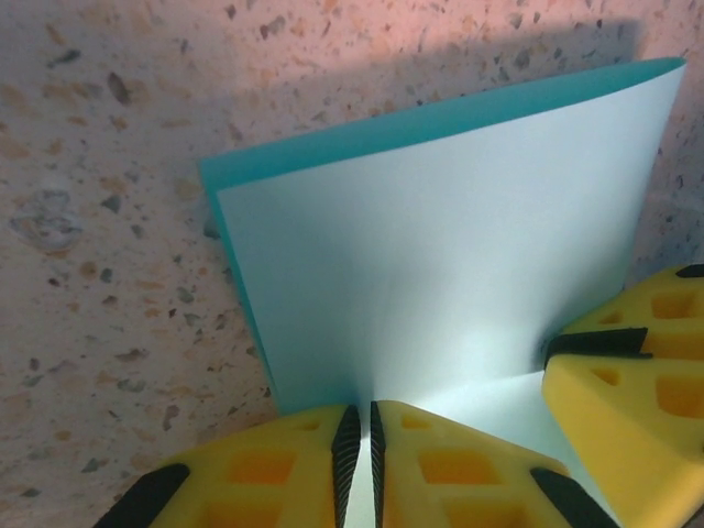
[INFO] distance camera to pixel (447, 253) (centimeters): 8.6
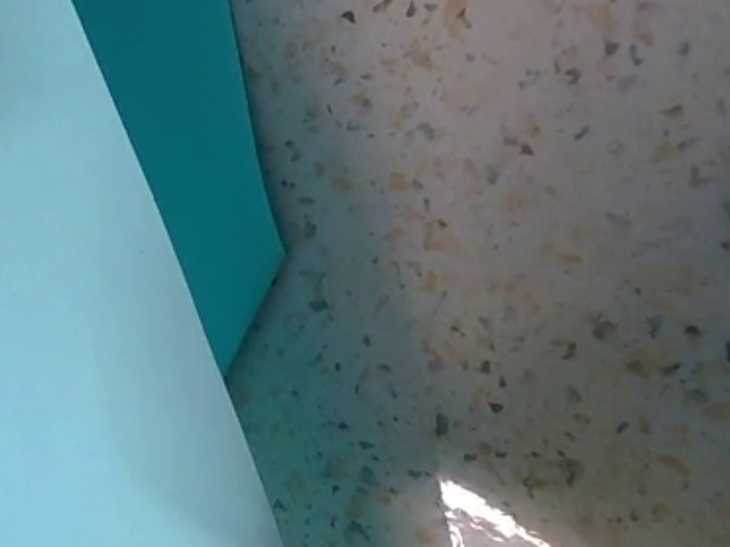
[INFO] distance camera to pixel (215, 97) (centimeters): 11.9
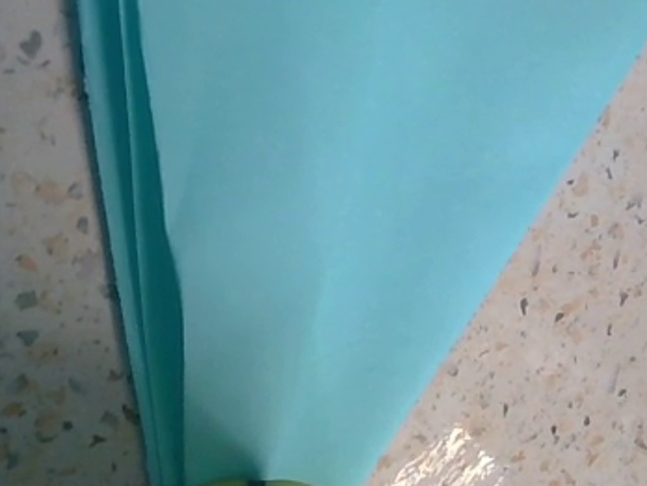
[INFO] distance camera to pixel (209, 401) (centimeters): 8.5
